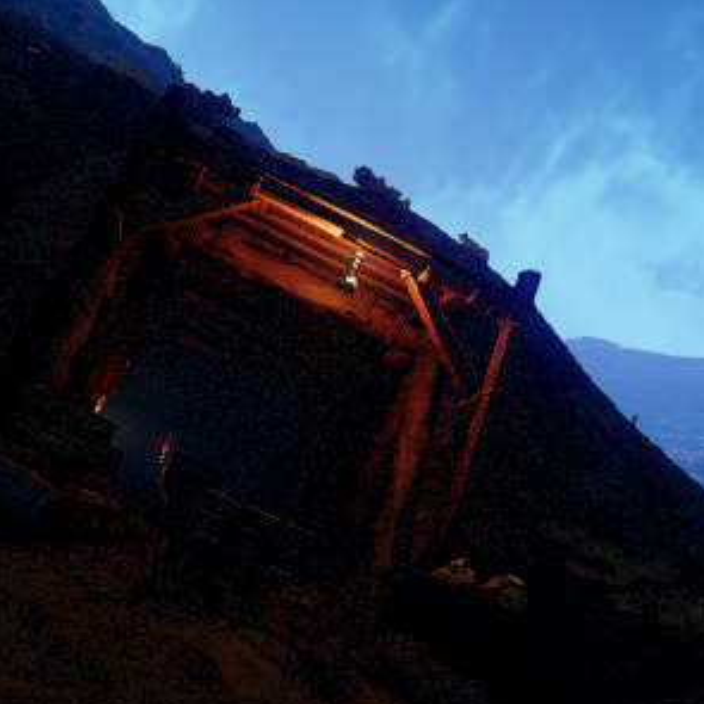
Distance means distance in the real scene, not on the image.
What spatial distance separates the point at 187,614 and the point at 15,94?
361 inches

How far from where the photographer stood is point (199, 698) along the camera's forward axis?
4645 millimetres

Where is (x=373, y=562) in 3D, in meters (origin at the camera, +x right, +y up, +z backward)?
(0.25, -2.69, -9.54)

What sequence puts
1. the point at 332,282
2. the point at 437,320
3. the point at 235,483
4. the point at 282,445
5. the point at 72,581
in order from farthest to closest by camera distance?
the point at 235,483 → the point at 282,445 → the point at 332,282 → the point at 437,320 → the point at 72,581

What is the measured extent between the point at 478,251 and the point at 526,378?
373 centimetres

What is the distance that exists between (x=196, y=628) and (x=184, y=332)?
34.1ft

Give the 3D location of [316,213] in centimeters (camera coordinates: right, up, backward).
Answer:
(-46, 153, -903)

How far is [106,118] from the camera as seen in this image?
1259cm

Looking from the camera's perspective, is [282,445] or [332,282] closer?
[332,282]

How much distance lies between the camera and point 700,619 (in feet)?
27.3

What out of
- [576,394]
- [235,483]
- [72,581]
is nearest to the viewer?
[72,581]

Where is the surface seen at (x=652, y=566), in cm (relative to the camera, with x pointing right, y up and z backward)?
(398, -294, -1052)

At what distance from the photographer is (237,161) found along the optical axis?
30.1 feet

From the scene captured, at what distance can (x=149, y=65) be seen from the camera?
41296 millimetres

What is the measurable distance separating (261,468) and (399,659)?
13.9 metres

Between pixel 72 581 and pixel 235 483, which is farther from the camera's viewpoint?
pixel 235 483

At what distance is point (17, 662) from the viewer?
380 centimetres

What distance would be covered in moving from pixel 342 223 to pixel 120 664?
5.82 m

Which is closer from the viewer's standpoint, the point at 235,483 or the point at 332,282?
the point at 332,282

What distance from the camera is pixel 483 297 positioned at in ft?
31.2

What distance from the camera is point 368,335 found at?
40.3 feet

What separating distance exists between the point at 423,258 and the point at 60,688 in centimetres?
671

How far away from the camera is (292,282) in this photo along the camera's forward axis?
11205 mm
